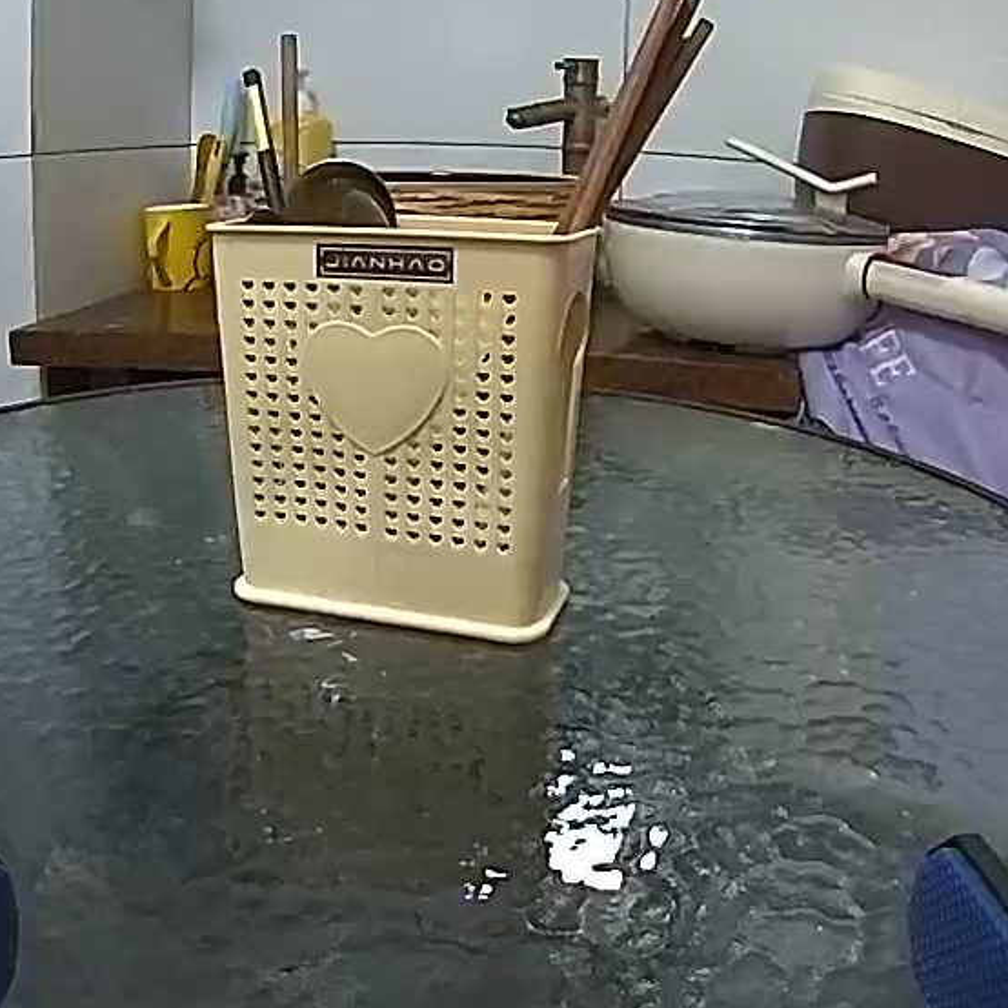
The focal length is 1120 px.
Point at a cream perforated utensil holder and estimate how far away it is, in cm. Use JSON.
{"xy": [403, 370], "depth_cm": 40.8}
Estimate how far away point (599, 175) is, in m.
0.41
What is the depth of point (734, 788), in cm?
34.1
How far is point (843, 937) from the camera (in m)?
0.27
